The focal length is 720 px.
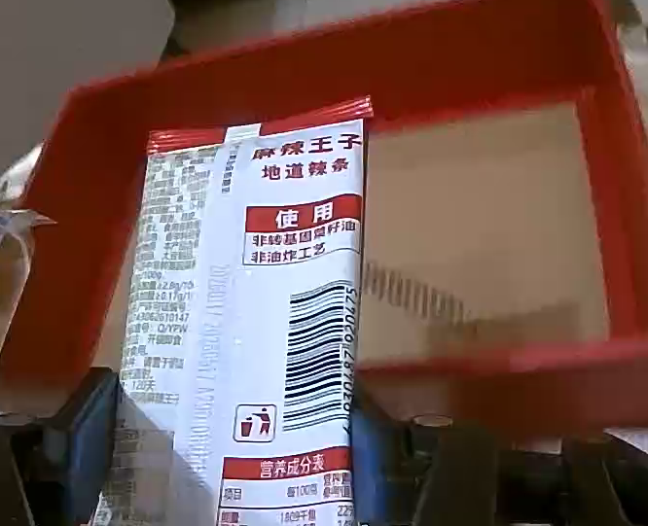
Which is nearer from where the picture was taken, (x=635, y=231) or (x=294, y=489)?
(x=294, y=489)

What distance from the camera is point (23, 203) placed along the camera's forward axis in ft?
1.080

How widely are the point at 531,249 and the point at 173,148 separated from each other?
18.9 centimetres

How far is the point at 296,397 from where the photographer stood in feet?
0.401

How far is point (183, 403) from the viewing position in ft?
0.413

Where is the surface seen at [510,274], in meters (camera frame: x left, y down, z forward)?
(-0.078, 0.005, 0.296)

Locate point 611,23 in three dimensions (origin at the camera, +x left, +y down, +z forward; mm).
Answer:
(-118, -93, 265)

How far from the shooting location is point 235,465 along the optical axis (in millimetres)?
119

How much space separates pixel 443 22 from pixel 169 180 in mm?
210

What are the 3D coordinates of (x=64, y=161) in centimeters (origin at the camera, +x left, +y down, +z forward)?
(13.5, -5.3, 36.0)

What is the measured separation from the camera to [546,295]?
285mm

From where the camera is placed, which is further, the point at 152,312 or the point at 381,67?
the point at 381,67

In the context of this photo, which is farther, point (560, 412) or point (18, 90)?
point (18, 90)

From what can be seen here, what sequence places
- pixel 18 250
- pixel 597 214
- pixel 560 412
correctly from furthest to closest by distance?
pixel 597 214, pixel 560 412, pixel 18 250

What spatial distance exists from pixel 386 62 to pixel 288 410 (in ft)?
0.824

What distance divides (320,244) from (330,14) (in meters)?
0.842

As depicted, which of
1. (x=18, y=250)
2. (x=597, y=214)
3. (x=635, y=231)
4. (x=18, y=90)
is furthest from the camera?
(x=18, y=90)

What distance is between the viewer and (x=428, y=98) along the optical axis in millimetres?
354

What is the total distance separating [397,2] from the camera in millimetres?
881

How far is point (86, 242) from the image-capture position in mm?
365

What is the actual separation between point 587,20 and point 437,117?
3.63 inches

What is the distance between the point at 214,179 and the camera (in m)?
0.148
